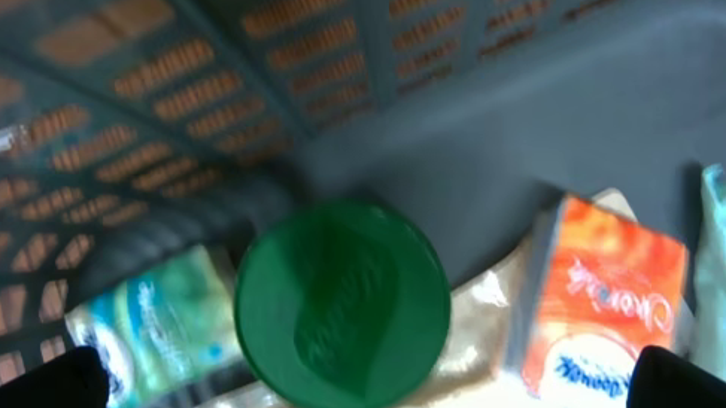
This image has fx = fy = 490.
For this image, is point <127, 222> less than 46 cm away from the camera? Answer yes or no.
Answer: Yes
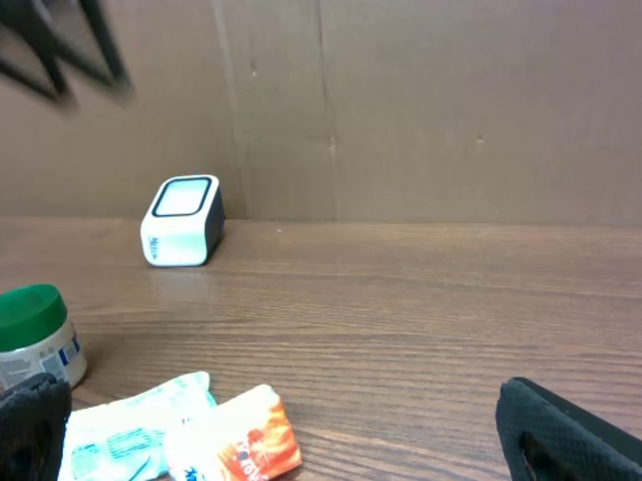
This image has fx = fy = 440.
For this image, is point <446, 64> less than 130 cm away from the camera? Answer yes or no.
Answer: Yes
